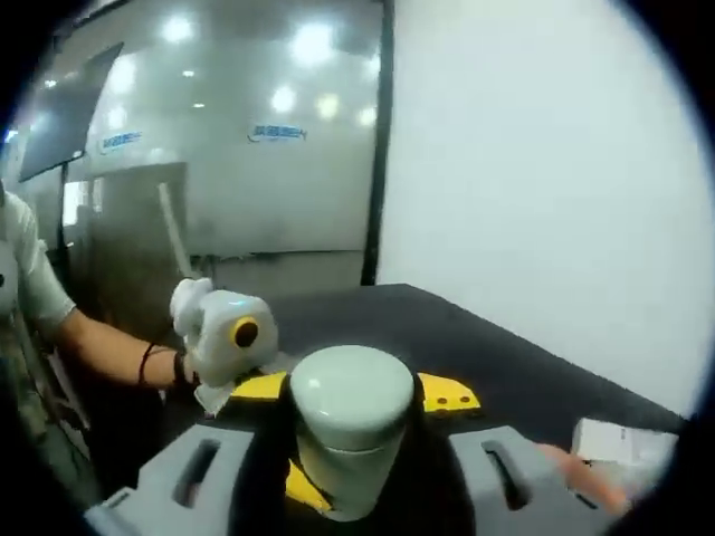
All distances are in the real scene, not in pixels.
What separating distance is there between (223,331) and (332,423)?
0.114 metres

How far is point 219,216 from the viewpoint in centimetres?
72.2

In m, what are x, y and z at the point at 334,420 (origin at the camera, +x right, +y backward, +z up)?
(-0.008, -0.074, -0.057)

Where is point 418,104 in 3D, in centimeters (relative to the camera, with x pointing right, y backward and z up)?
(23.1, -70.5, 61.1)

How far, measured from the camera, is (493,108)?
454mm

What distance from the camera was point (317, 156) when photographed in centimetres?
81.9

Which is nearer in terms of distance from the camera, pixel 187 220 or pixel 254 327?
pixel 254 327

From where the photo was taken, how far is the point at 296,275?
91.8 cm

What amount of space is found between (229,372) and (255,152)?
0.788 meters

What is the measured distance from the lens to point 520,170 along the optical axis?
0.434 meters

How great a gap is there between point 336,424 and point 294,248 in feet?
2.808

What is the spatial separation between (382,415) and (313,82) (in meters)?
1.032

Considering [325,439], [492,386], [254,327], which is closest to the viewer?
[325,439]

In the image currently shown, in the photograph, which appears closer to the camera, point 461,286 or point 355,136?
point 461,286

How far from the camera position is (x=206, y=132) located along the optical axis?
60.2cm

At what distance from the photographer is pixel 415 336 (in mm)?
467

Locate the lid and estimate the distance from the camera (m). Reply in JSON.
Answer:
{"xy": [349, 395], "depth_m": 0.084}

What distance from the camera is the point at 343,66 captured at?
732 mm
